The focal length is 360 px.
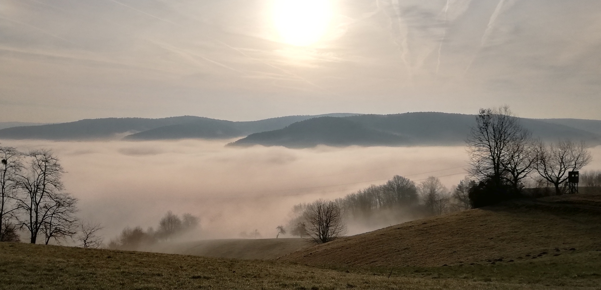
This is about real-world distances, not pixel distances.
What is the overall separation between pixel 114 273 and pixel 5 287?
4.76 meters

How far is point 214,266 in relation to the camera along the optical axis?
24734 mm

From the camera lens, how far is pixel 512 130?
212 feet

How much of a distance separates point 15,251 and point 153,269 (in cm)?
967

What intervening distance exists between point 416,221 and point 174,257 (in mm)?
37533

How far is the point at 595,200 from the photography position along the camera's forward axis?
42.5 metres

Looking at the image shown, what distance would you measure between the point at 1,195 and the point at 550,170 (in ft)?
307

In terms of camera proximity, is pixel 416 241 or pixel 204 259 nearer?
pixel 204 259

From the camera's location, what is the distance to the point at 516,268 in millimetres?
26250

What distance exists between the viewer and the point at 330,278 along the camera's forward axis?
22281 millimetres

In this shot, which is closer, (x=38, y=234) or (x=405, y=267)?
(x=405, y=267)

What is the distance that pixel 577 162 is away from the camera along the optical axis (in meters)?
73.9

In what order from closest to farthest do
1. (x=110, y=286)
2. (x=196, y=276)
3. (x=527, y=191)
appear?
(x=110, y=286) → (x=196, y=276) → (x=527, y=191)

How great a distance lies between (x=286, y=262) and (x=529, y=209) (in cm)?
3236

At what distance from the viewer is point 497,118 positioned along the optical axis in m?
64.2

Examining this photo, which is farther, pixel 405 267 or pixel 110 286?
pixel 405 267

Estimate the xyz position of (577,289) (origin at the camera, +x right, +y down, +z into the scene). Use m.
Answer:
(14.93, 7.81, 19.33)

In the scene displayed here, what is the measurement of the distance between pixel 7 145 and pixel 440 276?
4834 cm

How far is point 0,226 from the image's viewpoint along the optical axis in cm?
3847

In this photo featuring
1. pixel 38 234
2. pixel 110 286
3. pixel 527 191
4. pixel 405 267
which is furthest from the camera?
pixel 527 191

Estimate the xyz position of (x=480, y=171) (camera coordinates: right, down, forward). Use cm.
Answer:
(3006, 440, 6006)

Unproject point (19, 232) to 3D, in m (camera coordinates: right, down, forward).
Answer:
(-47.23, 14.79, 60.31)

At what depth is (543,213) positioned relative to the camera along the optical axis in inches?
1704
